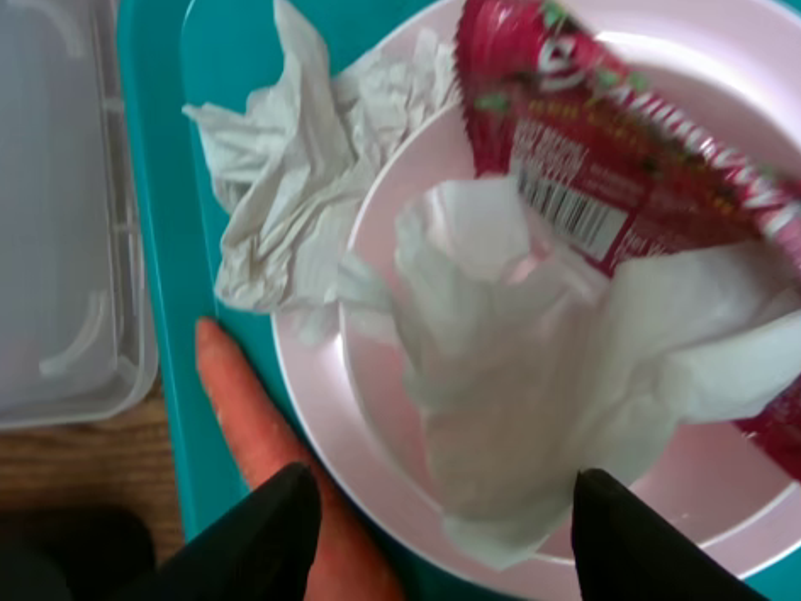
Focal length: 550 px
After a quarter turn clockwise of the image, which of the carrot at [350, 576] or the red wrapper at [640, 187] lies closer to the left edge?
The carrot
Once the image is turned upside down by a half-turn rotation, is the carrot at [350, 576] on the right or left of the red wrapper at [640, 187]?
Right
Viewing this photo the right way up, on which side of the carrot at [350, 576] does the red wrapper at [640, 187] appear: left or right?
Right
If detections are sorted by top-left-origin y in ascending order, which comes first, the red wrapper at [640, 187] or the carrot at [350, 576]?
The red wrapper
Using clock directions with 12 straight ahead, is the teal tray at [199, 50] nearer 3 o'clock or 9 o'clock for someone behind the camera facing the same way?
9 o'clock
